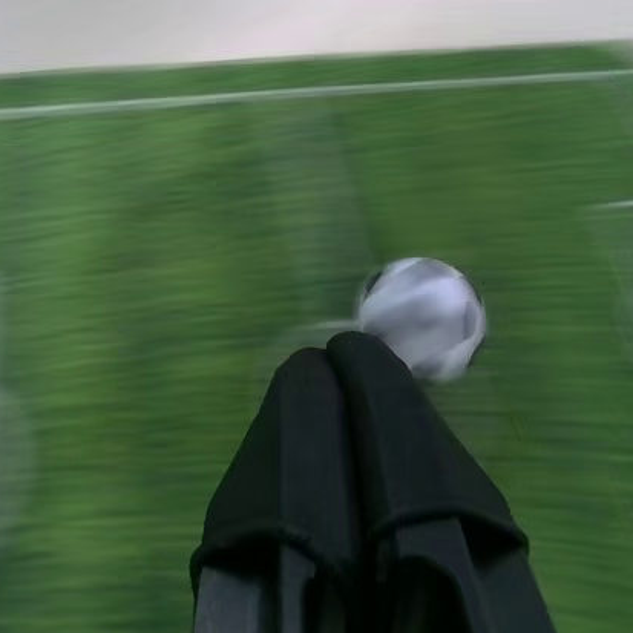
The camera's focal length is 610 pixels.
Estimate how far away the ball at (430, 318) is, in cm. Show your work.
Actual size ≈ 2.5 cm
Endpoints: (377, 275), (474, 353)
Size in pixels = √((474 − 377)² + (353 − 275)²) = 124 px
Distance = focal length × actual size / size in pixels = 610 × 2.5 / 124 = 12.3 cm
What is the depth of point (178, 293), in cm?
12.7
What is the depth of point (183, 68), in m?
0.16
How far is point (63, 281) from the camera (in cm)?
12.7
